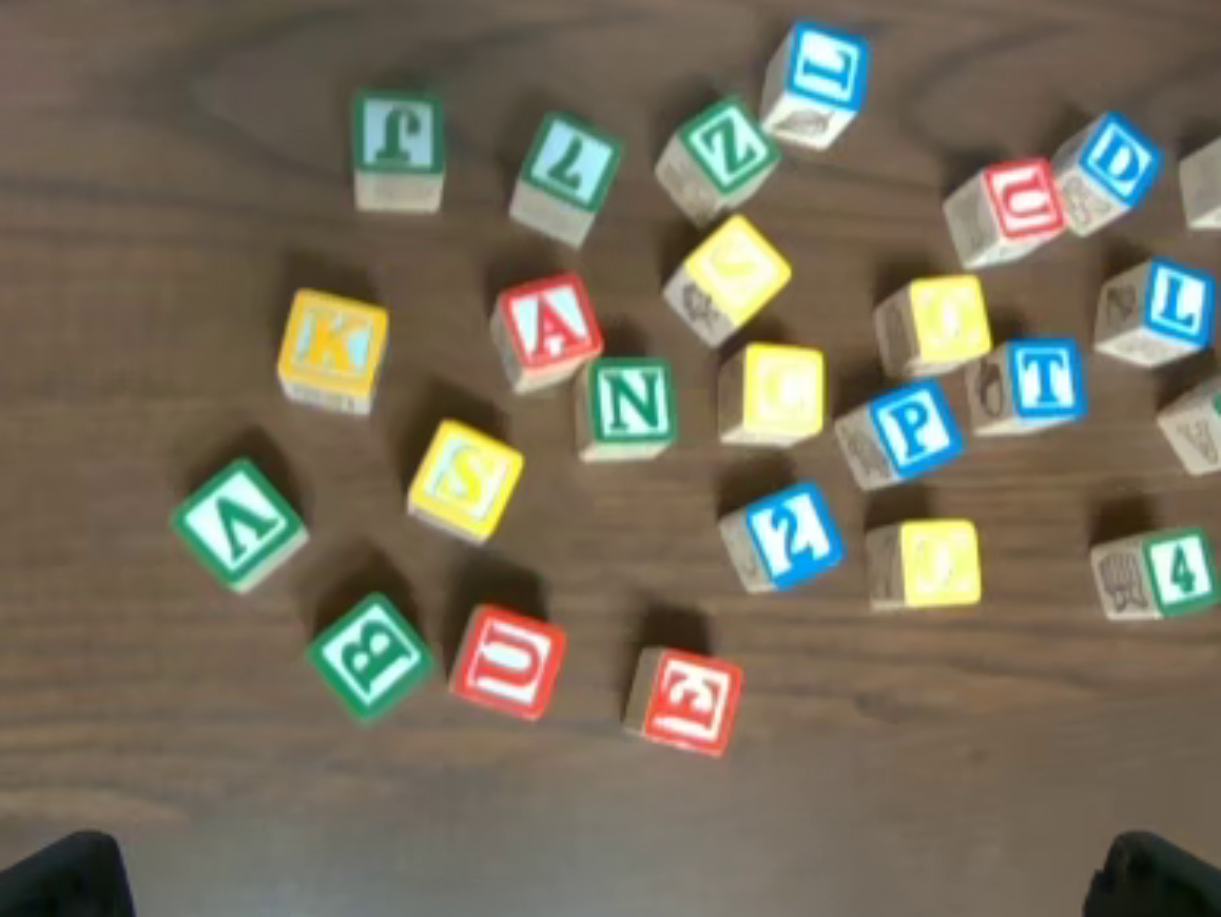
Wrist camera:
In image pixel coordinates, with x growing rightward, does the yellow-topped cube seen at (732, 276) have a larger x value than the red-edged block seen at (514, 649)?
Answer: yes
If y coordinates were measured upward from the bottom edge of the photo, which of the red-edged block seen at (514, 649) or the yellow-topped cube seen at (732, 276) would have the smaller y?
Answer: the red-edged block
